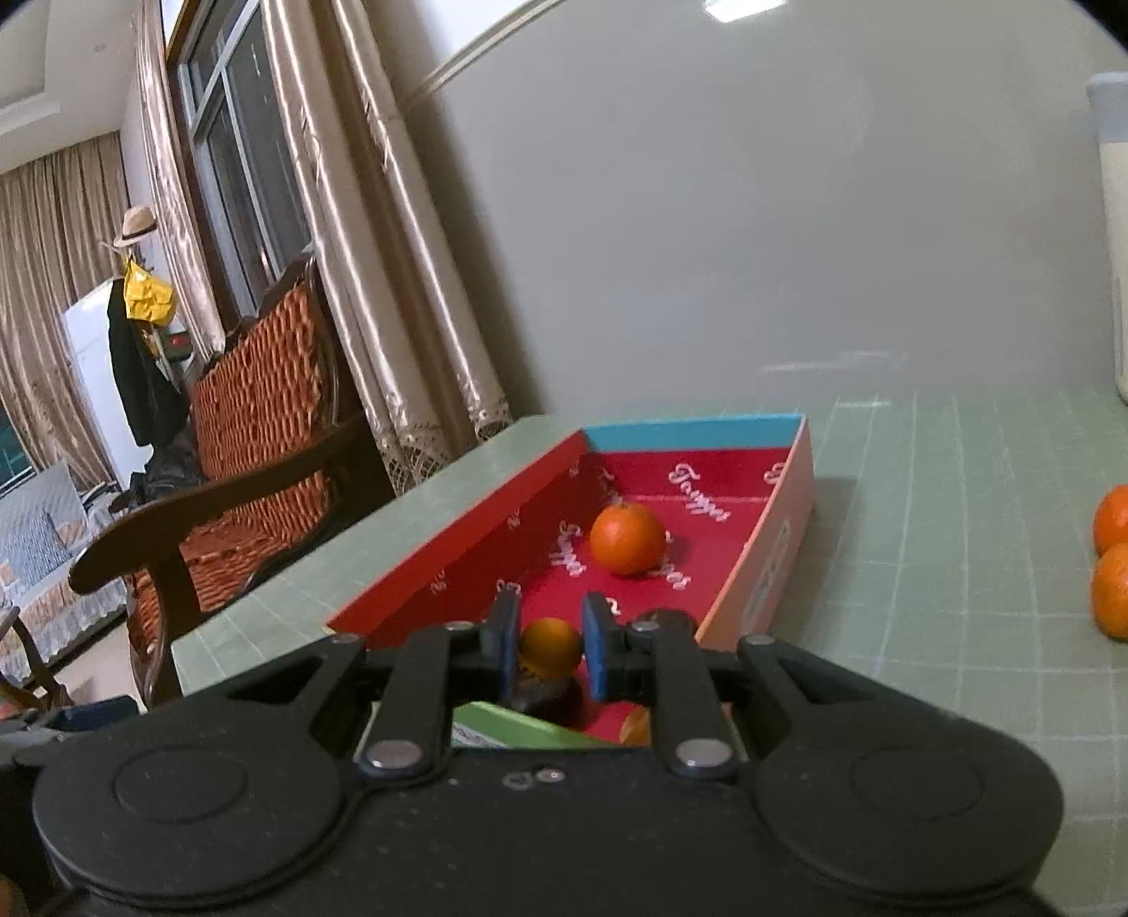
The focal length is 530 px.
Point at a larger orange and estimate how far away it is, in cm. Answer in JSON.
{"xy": [626, 538], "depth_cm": 27.5}
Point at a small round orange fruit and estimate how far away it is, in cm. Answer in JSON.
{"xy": [550, 647], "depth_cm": 12.4}
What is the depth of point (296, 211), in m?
1.324
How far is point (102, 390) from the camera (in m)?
2.098
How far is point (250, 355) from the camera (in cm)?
114.3
